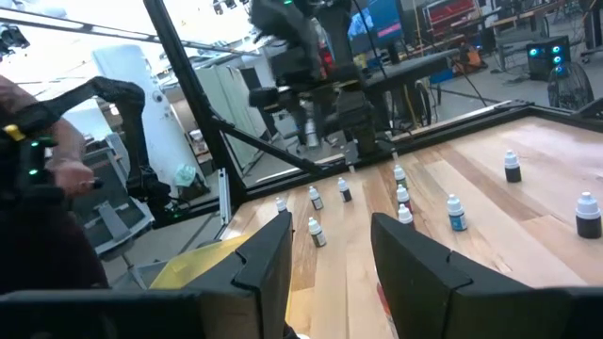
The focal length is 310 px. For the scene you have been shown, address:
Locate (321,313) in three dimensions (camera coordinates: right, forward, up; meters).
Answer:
(0.023, 0.347, -0.163)

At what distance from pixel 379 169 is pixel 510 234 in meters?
0.356

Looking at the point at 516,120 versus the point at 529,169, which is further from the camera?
the point at 516,120

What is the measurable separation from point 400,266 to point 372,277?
32.2 centimetres

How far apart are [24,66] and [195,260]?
4149mm

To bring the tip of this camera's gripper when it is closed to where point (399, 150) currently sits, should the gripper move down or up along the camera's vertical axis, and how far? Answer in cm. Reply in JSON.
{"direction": "up", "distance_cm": 6.8}

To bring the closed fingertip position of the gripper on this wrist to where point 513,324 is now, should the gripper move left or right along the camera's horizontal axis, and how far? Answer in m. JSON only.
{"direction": "right", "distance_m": 0.019}

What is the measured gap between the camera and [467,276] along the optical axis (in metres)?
0.061

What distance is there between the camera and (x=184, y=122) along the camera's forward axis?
3.271 m

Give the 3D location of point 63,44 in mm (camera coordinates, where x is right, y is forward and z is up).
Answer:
(-2639, 3345, 1397)

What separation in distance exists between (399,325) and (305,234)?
0.457 metres

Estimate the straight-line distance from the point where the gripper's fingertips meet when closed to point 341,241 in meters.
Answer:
0.382

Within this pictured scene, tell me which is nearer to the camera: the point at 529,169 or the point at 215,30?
the point at 529,169

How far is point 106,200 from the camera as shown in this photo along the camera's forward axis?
1.530 meters

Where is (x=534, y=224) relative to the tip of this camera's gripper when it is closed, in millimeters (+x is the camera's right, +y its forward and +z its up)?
(278, 265, -48)

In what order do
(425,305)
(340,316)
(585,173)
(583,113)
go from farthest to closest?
1. (583,113)
2. (585,173)
3. (340,316)
4. (425,305)

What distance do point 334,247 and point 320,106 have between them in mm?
226

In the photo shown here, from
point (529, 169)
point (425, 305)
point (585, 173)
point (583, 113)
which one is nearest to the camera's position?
point (425, 305)

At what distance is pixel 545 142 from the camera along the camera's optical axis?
56.1cm

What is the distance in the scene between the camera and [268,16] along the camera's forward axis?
0.442 metres

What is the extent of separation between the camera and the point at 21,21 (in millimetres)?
3052

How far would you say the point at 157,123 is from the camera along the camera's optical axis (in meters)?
3.068

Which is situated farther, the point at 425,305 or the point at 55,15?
the point at 55,15

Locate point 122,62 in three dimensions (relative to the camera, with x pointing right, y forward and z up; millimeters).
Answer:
(-1742, 2948, 1054)

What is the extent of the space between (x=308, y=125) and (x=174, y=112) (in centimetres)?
311.1

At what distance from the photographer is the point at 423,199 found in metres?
0.519

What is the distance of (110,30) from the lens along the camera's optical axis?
11.346ft
